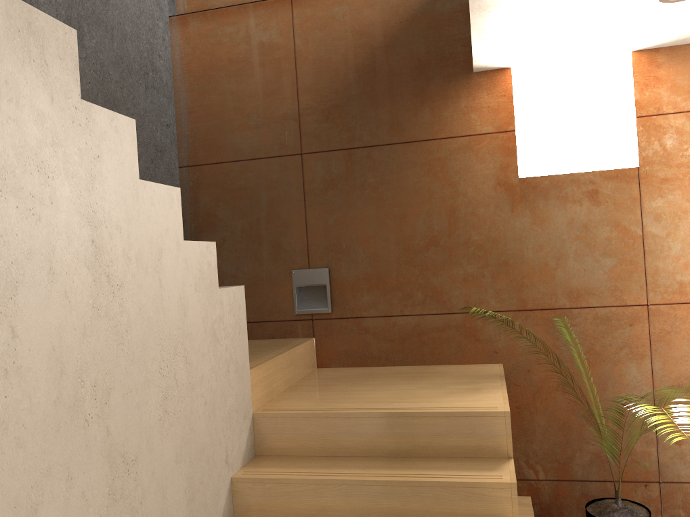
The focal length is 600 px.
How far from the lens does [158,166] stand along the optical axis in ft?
11.4

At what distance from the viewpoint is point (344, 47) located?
3.45m

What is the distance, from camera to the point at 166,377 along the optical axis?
1.88m

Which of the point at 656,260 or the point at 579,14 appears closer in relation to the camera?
the point at 579,14

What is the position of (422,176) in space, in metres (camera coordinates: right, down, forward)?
(0.44, -0.46, 3.35)

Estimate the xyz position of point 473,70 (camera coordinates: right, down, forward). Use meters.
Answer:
(0.70, -1.02, 3.25)

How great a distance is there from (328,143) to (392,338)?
1.18 meters

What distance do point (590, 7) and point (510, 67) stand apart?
2.49 feet

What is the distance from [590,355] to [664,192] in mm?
921

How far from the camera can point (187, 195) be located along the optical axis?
3680 millimetres

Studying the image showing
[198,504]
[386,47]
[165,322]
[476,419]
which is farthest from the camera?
[386,47]

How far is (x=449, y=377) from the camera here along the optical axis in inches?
118

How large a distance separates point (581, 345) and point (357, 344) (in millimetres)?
1211

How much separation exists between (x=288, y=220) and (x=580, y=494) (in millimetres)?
2195

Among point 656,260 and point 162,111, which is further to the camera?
point 162,111

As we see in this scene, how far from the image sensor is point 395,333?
340cm

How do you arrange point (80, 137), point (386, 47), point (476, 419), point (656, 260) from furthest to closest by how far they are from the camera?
1. point (386, 47)
2. point (656, 260)
3. point (476, 419)
4. point (80, 137)

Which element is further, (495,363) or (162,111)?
(162,111)

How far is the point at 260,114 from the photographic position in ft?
11.7

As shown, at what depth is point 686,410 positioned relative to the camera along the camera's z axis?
220 centimetres

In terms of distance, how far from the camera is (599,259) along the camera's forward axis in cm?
315

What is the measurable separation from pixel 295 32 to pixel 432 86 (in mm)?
876

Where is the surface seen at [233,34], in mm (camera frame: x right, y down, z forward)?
(-670, -1343, 3602)
